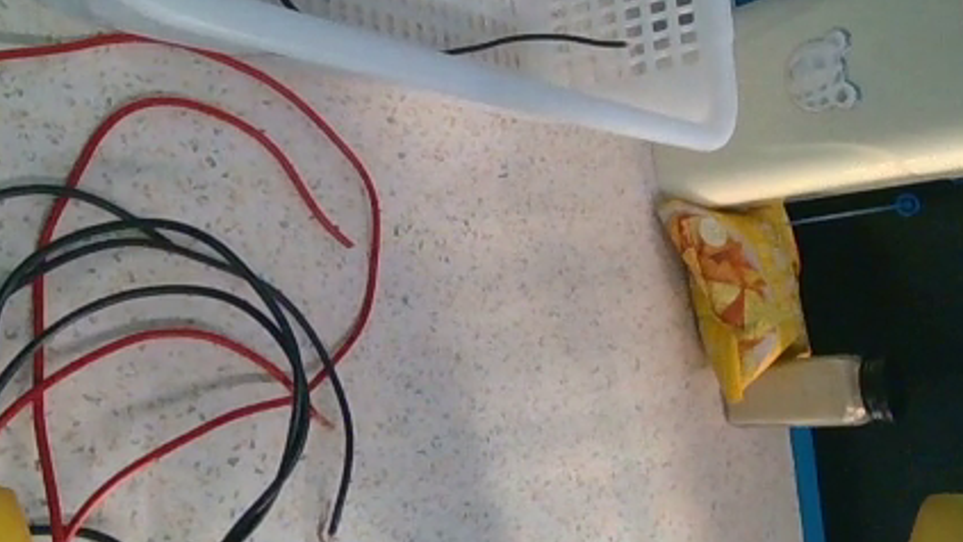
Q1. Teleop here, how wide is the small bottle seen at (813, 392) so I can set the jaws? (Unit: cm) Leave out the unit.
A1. 4.1

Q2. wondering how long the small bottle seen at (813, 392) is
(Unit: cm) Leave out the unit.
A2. 8.5

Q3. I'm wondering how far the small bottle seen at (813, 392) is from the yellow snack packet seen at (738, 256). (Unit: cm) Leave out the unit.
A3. 9.7

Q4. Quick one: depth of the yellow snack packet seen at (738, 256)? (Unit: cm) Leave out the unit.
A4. 56.9

